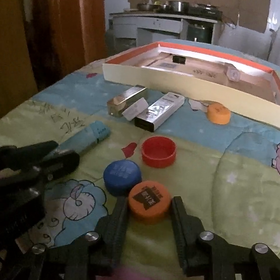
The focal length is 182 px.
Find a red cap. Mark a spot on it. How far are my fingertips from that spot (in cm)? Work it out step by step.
Where the fingertips would meet: pixel (152, 204), depth: about 12.9 cm
Red cap: pixel (158, 151), depth: about 16.2 cm
Forward = object depth - fingertip depth = 16.2 - 12.9 = 3.3 cm
Right of the fingertips: about 0.6 cm
Down from the fingertips: about -4.0 cm
Distance = sqrt(forward^2 + right^2 + down^2) = sqrt(3.3^2 + 0.6^2 + (-4.0)^2) = 5.2 cm
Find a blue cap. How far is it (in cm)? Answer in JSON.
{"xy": [122, 176], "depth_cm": 13.2}
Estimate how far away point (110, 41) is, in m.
1.977
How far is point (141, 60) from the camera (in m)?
0.363
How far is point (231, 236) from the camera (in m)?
0.110
